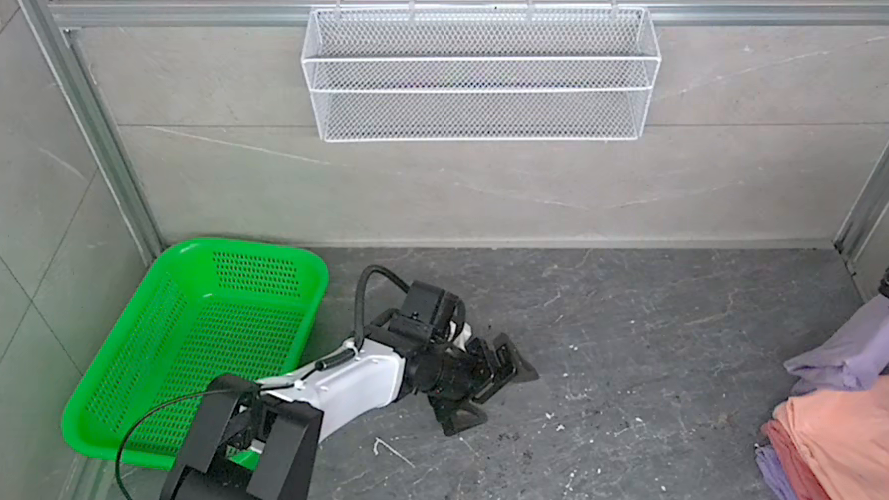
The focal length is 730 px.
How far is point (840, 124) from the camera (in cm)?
109.0
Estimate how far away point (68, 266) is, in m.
1.015
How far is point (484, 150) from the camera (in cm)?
111.9
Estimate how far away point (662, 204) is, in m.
1.202
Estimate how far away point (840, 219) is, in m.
1.238
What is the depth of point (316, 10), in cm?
91.3
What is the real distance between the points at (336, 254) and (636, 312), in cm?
51.7
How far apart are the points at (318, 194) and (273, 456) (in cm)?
71.4
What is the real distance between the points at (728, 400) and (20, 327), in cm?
94.7
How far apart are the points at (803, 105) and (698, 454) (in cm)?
52.6
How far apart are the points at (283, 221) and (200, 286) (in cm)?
17.1
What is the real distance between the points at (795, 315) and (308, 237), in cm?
81.4
